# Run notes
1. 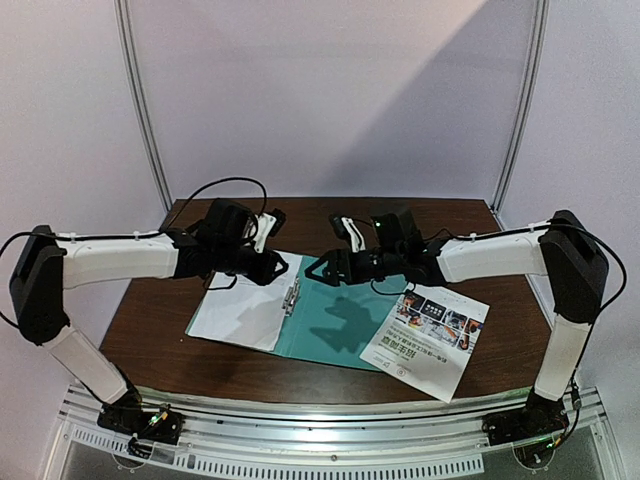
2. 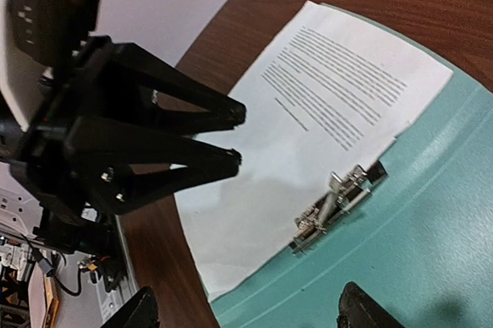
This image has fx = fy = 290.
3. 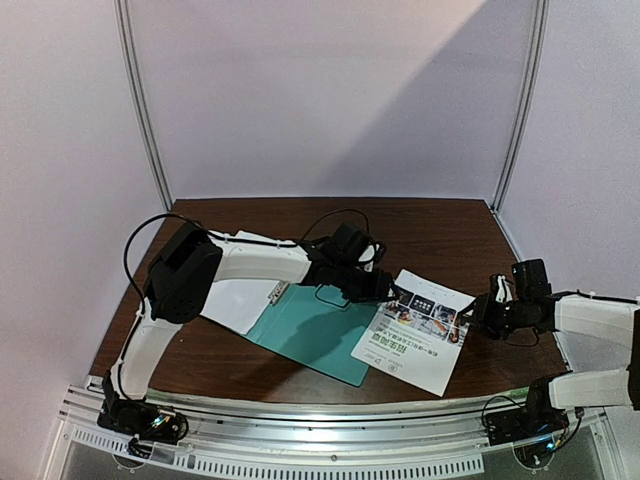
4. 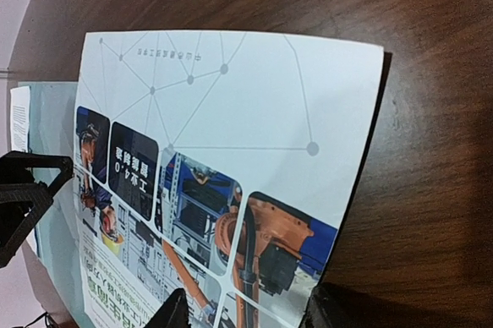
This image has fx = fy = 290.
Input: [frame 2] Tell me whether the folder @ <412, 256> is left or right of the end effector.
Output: right
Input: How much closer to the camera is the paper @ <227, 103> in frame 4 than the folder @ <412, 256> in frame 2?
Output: 5.1 cm
